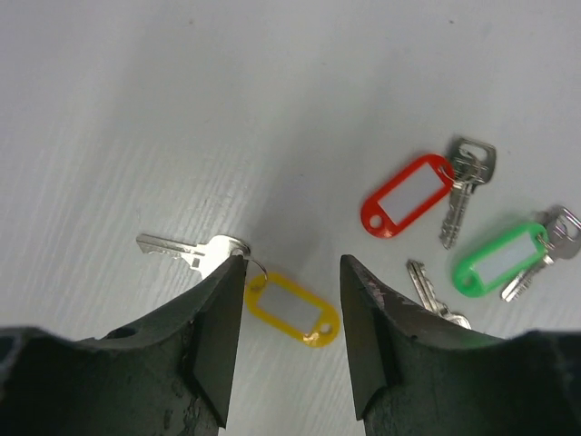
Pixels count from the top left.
Q1. Moving forward 5.6 cm along where it's aimed, does the hand stay short of the red-tagged key near (424,182)? Reply YES or NO.
A1. NO

Q2. Which way should I jog the tool to line it up with the red-tagged key near (424,182), left or right?
A2. Right

Q3. Which direction and how far sideways to align the fingertips with the green-tagged key near (519,249) (cm)?
A3. Right: 10.7 cm

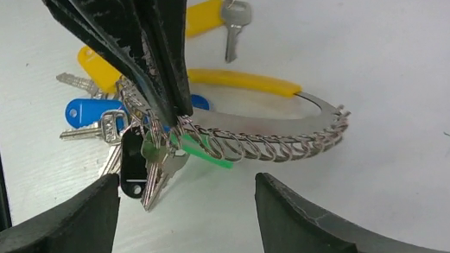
Q4. Moving forward 7 cm along where it's aimed, does the hand stay short of the silver key near (235,12)? Reply YES or NO.
A4. YES

Q5. Which way should I jog the tool to line it up with the silver key near (235,12), left or right?
A5. Right

